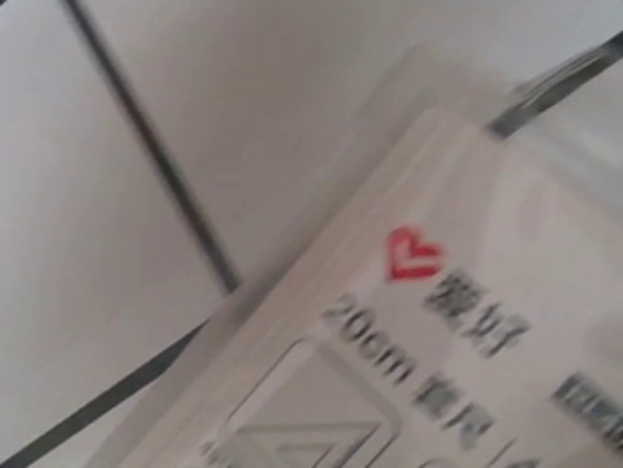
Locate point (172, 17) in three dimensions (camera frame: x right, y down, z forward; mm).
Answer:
(-30, -46, 171)

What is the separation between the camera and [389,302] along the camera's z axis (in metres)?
0.142

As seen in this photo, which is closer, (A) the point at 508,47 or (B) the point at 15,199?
(A) the point at 508,47

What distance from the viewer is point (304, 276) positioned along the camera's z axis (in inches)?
5.85

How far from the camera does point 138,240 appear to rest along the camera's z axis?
0.162 metres

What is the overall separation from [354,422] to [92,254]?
2.59 inches

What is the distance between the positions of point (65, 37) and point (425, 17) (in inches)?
3.18

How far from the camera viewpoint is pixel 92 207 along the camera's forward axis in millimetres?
167

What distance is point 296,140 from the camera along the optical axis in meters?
0.155

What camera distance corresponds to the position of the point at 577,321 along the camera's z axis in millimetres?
133

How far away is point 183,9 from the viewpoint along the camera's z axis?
0.171 m

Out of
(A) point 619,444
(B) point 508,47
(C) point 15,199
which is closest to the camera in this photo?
(A) point 619,444

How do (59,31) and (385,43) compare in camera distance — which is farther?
(59,31)

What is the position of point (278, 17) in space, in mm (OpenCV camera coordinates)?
(-7, -43, 163)

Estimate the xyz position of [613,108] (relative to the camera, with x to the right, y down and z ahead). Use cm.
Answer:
(4.9, -2.0, 13.9)

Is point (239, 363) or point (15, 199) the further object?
point (15, 199)

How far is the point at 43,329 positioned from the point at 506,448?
3.76 inches

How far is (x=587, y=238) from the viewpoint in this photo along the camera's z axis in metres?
0.135

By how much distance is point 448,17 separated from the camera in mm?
152

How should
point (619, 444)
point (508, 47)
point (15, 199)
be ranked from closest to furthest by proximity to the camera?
1. point (619, 444)
2. point (508, 47)
3. point (15, 199)

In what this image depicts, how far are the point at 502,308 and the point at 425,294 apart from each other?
0.51 inches

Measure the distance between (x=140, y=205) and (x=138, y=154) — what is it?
0.036 feet

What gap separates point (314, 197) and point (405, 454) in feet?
0.162
